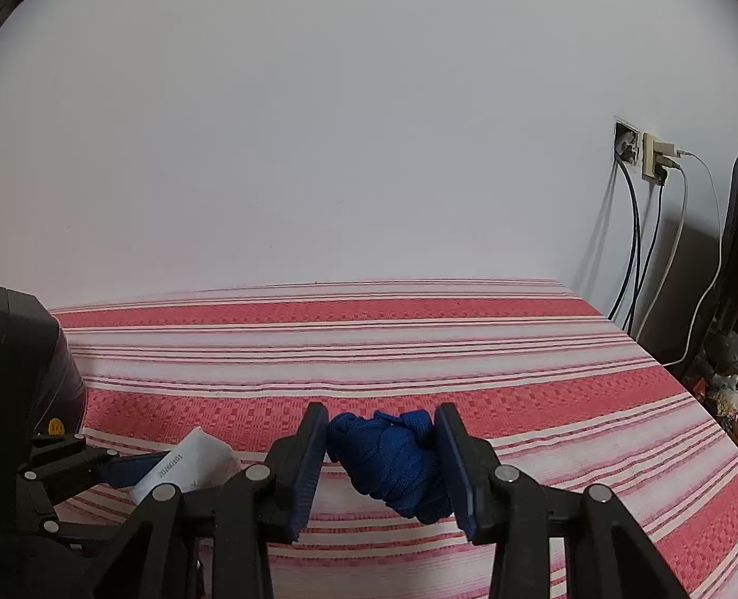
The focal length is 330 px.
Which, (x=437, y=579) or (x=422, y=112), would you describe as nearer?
(x=437, y=579)

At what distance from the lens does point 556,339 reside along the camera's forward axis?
29.0cm

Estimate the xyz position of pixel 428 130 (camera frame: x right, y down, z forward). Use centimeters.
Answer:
(6.7, -19.7, 33.9)

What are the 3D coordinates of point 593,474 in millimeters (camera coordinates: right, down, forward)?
(137, 104, 143)

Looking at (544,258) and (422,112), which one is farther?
(544,258)

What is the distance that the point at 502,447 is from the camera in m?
0.172

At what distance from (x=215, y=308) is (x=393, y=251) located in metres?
0.220

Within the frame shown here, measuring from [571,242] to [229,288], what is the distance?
1.594 feet

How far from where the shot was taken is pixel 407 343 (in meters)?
0.280

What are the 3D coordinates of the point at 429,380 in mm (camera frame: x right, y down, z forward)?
(45, 60, 235)

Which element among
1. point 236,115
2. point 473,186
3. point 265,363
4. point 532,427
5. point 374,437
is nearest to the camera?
point 374,437

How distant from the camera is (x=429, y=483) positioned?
0.089 metres

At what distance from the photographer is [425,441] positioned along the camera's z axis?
0.097m

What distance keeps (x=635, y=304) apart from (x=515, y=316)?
0.346m

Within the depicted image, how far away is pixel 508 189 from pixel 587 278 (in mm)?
219

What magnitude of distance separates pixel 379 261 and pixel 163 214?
0.926ft

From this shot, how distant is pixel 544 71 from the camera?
12.08 inches

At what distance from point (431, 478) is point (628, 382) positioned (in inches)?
10.08

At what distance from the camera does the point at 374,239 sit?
1.284 ft

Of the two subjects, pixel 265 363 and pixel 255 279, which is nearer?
pixel 265 363

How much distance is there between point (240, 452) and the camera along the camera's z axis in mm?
165

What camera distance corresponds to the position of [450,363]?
25.4cm

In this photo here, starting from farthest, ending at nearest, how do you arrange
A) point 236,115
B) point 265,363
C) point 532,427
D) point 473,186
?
point 473,186 → point 236,115 → point 265,363 → point 532,427
